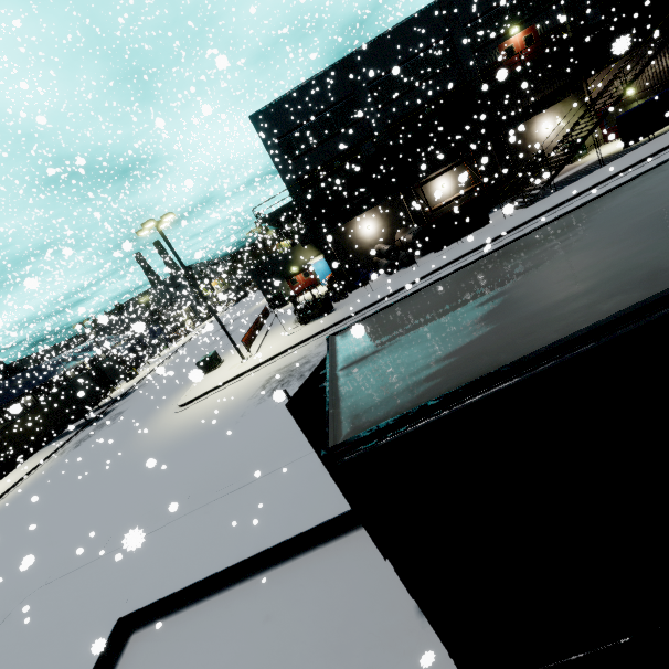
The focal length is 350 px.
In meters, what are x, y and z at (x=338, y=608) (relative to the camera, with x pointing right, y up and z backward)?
(0.06, -4.45, -5.72)

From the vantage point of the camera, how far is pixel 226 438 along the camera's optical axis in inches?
544

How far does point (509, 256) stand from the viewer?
4170mm

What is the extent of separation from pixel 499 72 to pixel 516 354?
6.14m

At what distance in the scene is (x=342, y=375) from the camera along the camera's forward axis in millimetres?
3498

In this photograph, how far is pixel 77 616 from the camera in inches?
318

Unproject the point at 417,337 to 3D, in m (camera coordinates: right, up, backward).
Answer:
(0.80, -0.03, -3.42)

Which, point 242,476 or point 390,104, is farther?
point 390,104

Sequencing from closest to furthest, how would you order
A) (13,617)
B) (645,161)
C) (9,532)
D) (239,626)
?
(239,626) < (13,617) < (9,532) < (645,161)

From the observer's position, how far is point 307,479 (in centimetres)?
840

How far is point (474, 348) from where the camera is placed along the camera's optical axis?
106 inches

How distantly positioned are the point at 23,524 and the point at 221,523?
15608 millimetres

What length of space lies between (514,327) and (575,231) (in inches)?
78.0

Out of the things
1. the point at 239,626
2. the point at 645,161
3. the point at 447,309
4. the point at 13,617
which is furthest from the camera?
the point at 645,161

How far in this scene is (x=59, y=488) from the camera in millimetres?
19469

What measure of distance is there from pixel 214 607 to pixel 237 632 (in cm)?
100

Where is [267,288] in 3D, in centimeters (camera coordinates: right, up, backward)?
(-738, 502, -3881)

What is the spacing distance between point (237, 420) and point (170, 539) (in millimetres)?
6244

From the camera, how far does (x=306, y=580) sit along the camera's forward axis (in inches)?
256

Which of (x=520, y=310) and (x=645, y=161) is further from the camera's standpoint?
(x=645, y=161)

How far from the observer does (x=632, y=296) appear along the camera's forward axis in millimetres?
2296

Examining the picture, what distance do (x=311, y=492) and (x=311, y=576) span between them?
166cm

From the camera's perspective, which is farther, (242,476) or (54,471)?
(54,471)
